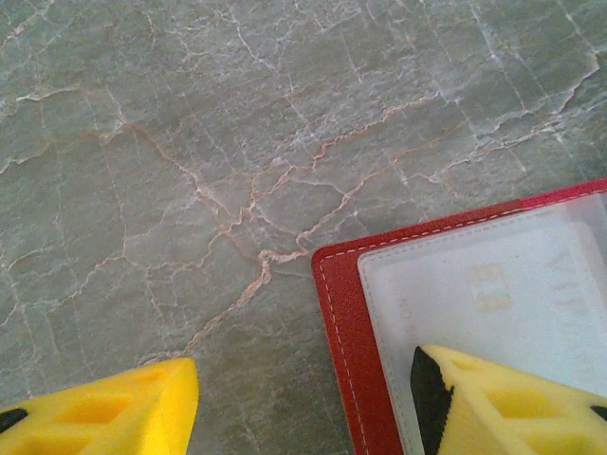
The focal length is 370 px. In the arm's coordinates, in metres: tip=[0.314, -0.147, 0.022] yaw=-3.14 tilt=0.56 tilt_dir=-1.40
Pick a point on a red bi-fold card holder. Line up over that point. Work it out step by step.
Red bi-fold card holder: at (500, 283)
Where the gripper would land: (309, 354)
Gap right in the picture ≈ 0.051 m
Gap up in the picture ≈ 0.020 m
Picture right, in the arm's axes = (cos(yaw), sin(yaw)) = (cos(-3.14), sin(-3.14)) = (-1.000, -0.002)
Picture up, in the arm's axes = (-sin(yaw), cos(yaw)) = (0.002, -1.000)
Move = gap right × picture right + gap up × picture up = 0.051 × (-1.000, -0.002) + 0.020 × (0.002, -1.000) = (-0.051, -0.020) m
Goal = tip + move = (0.314, -0.147) + (-0.051, -0.020) = (0.263, -0.167) m
Length of the move = √((-0.051)² + (-0.020)²) = 0.055 m
Lined up before the move (within 0.02 m)? 0.055 ≥ 0.02, so no
